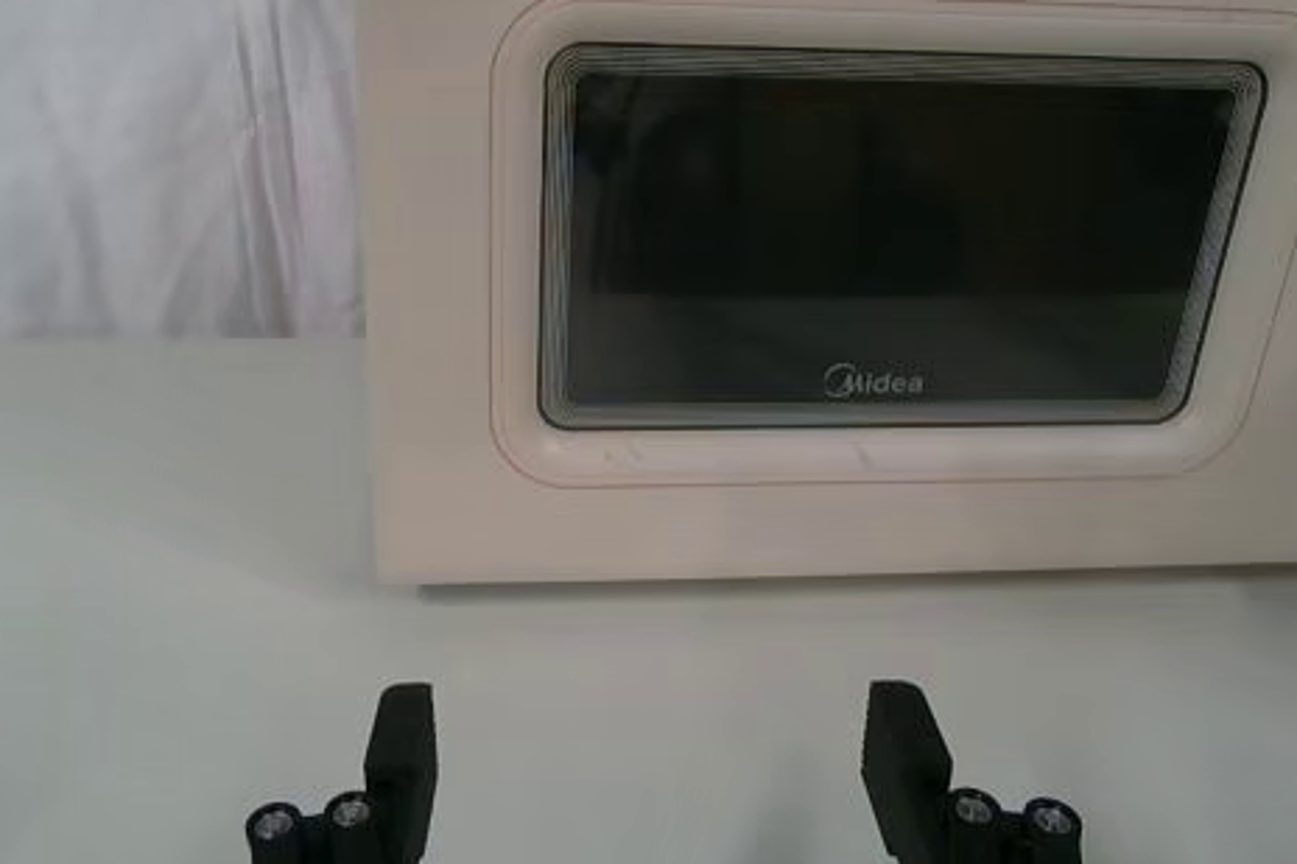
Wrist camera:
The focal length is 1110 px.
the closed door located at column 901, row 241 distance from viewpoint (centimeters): 36
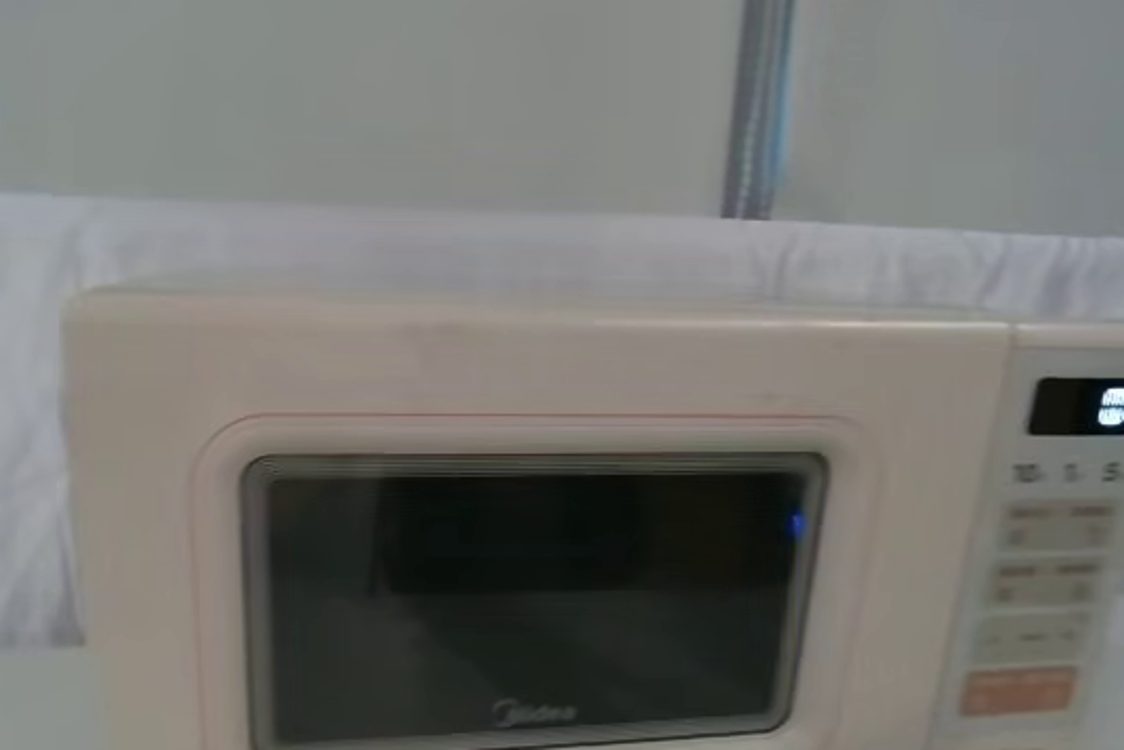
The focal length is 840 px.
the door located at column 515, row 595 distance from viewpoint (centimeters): 32
